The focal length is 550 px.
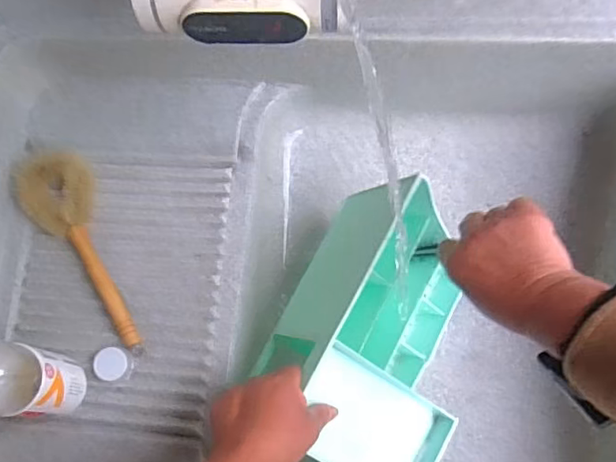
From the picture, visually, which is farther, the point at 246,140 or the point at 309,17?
the point at 246,140

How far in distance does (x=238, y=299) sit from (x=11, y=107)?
0.33 metres

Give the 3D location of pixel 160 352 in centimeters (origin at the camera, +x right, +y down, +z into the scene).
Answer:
(-16.2, 13.4, 57.5)

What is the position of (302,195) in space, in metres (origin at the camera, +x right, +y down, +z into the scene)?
(-0.010, -0.040, 0.730)

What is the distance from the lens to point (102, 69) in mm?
656

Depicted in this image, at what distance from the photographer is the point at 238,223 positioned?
2.070 ft

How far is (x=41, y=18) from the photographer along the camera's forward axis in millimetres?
620

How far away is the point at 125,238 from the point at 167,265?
5.7 cm

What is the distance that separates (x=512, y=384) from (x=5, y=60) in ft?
2.29

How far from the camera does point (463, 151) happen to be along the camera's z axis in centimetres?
73.3

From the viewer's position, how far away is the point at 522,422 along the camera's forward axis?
2.197ft

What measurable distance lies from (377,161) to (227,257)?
0.25 meters

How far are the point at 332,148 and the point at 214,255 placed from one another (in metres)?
0.22

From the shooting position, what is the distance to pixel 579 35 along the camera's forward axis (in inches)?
22.41

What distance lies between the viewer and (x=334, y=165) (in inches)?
29.02

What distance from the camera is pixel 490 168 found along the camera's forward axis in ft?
2.41

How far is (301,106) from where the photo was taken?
0.70 m

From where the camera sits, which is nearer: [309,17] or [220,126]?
[309,17]

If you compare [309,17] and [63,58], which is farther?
[63,58]

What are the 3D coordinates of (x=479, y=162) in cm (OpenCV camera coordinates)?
(21.2, -7.8, 73.3)

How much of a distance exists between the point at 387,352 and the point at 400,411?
3.18 inches
